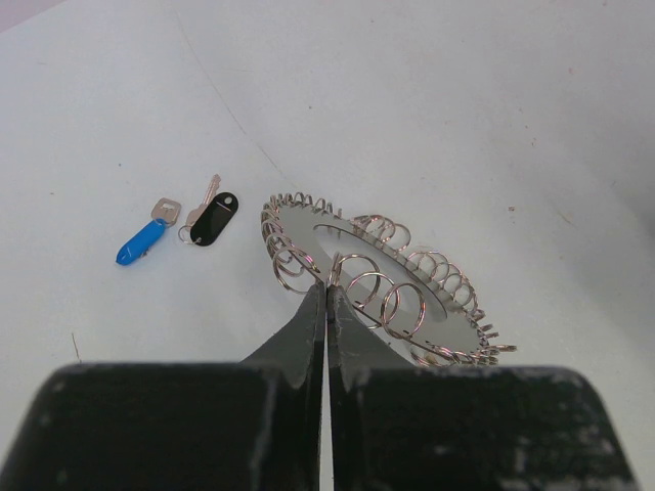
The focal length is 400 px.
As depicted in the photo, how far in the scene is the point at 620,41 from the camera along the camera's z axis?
1.049 feet

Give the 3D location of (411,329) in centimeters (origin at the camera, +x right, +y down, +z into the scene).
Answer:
(5.3, 5.3, 26.2)

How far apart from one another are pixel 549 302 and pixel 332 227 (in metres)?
0.156

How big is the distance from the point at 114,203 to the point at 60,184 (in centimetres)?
6.1

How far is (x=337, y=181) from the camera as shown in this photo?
314mm

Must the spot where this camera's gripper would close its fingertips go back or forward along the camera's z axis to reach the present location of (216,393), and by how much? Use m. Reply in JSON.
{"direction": "back", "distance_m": 0.116}

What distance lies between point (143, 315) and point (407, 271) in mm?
197

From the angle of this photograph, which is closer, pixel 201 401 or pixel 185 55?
pixel 201 401

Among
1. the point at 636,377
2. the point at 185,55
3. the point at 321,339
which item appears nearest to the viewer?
the point at 321,339

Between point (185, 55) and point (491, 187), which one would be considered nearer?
point (491, 187)

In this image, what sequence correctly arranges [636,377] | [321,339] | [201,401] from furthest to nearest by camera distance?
[636,377] > [321,339] > [201,401]

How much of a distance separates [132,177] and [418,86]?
25.7 centimetres

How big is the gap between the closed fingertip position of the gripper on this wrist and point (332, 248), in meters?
0.148

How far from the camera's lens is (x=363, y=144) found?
32.3 cm

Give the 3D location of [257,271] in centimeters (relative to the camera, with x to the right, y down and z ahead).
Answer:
(-5.5, 1.7, 29.7)

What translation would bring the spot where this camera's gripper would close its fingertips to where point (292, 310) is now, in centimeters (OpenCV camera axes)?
(-2.6, 2.6, 13.4)

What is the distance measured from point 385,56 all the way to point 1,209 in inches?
14.42

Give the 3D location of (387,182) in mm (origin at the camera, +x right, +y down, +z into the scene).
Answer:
(43, -51, 308)

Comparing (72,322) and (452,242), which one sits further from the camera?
(72,322)

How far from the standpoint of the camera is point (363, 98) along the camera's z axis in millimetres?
339

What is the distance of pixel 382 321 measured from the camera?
0.260 m

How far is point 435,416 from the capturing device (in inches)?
1.26

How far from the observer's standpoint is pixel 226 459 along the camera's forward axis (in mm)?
30

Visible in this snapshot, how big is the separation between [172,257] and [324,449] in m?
0.255

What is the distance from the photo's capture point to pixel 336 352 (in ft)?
0.287

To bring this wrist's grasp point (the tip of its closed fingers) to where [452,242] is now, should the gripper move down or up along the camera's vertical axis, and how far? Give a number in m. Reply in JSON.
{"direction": "up", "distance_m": 0.022}

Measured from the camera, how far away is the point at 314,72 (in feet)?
1.170
